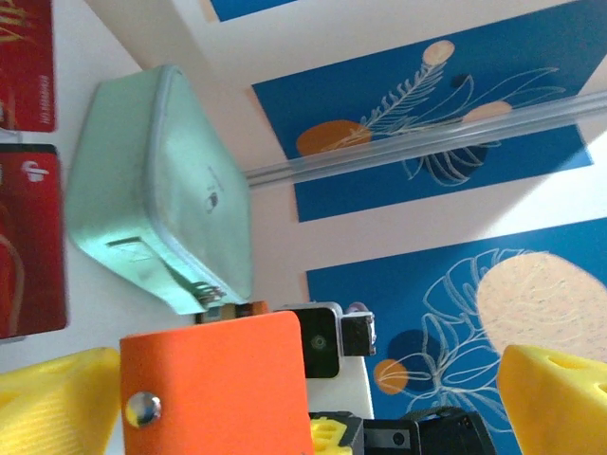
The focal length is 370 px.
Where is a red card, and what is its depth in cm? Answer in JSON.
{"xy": [32, 284], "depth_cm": 16.6}
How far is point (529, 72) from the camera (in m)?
0.685
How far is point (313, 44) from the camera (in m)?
0.557
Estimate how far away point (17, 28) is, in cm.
19.2
